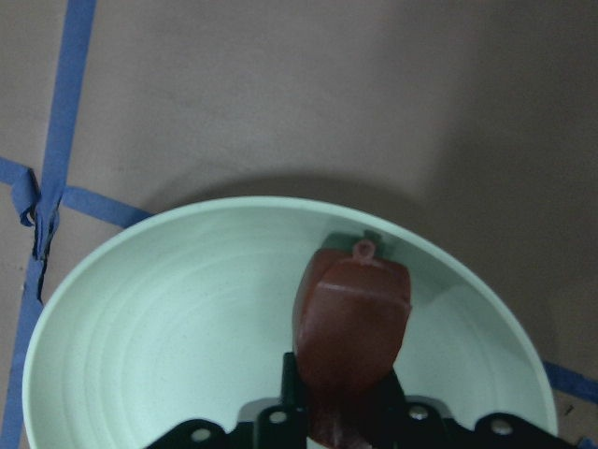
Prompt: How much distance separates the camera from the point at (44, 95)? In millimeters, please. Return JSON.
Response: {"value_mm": 158}

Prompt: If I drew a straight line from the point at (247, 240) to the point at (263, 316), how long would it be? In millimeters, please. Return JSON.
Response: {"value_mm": 34}

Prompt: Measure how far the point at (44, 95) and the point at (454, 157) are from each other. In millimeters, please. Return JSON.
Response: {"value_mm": 149}

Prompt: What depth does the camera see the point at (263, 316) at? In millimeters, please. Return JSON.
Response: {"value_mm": 170}

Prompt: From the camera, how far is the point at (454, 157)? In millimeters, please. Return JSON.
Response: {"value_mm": 151}

